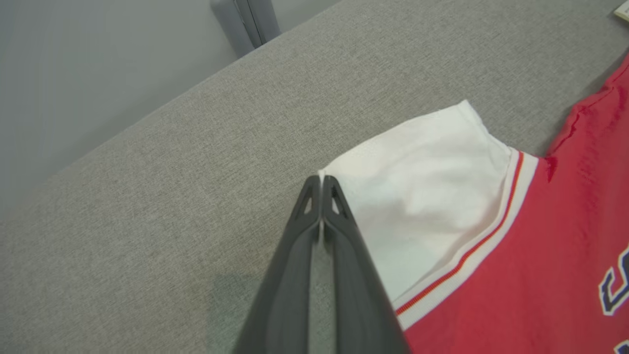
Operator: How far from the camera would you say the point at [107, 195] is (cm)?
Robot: 18.3 centimetres
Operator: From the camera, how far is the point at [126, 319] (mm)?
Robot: 151 millimetres
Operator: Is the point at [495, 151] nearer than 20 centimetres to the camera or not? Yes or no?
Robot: Yes
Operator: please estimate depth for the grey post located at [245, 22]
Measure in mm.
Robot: 466 millimetres
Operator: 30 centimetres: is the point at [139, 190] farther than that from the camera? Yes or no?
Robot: No
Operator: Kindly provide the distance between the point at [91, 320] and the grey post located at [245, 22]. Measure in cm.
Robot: 50.1 centimetres
